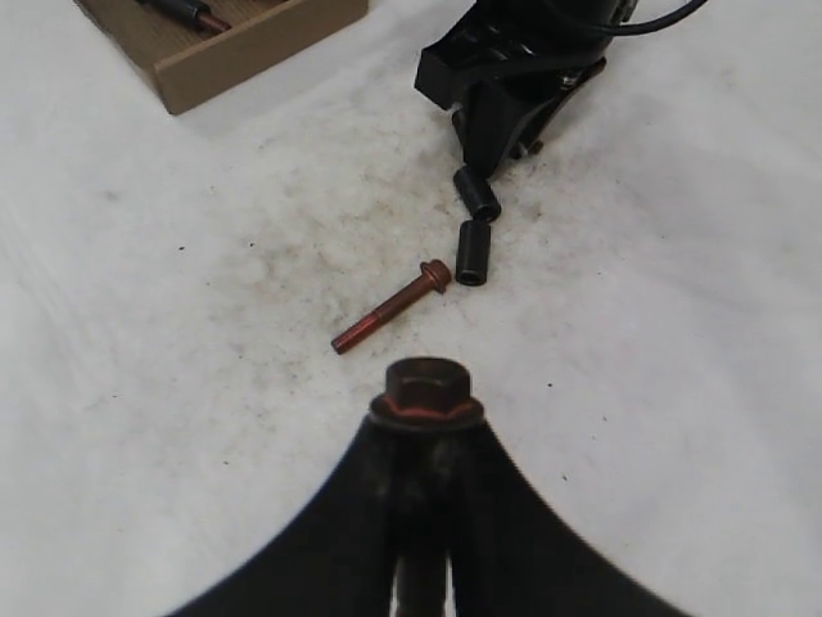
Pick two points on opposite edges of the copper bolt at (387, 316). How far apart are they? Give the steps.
Physical size ≈ 6.9 cm
Opposite edges: (349, 350), (446, 266)
Size in the image = √((446 − 349)² + (350 − 266)²) = 128 px
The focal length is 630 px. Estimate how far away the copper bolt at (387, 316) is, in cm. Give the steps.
Distance = focal length × physical size / size in the image = 630 × 6.9 / 128 = 34.0 cm
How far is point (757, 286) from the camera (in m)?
0.368
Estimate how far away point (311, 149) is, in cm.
38.6
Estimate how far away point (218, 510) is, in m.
0.295
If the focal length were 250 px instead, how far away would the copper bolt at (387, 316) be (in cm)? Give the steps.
Distance = focal length × physical size / size in the image = 250 × 6.9 / 128 = 13.5 cm
